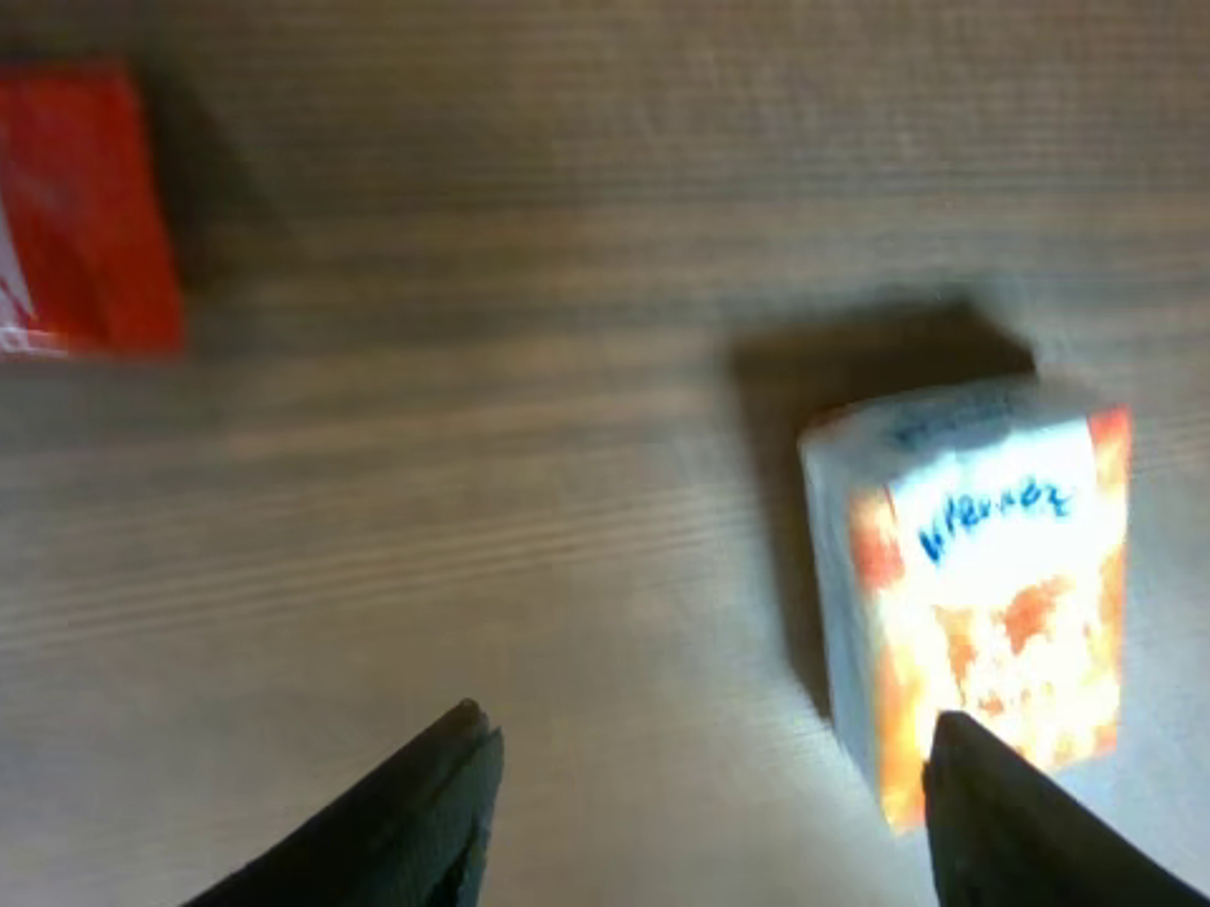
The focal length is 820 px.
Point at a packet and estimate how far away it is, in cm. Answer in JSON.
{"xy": [39, 248], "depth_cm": 10.1}
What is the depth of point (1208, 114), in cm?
14.6
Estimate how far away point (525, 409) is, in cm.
13.4
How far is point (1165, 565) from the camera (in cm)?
18.4
